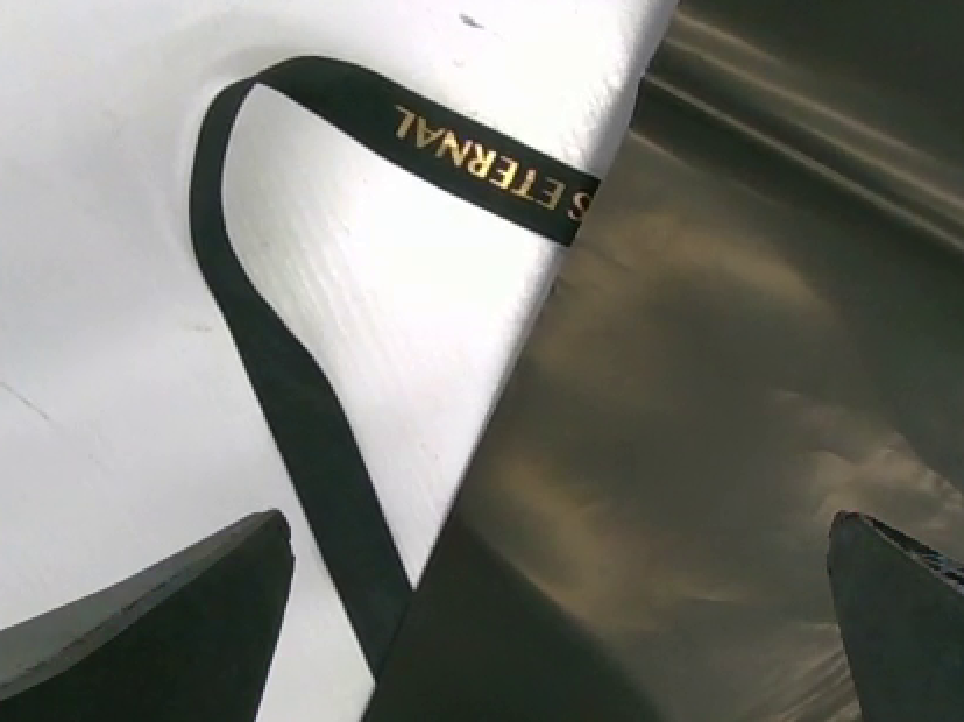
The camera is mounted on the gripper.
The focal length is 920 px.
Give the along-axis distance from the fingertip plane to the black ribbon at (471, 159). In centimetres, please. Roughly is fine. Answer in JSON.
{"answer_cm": 18}
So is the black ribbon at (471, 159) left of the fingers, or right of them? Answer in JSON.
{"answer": "left"}
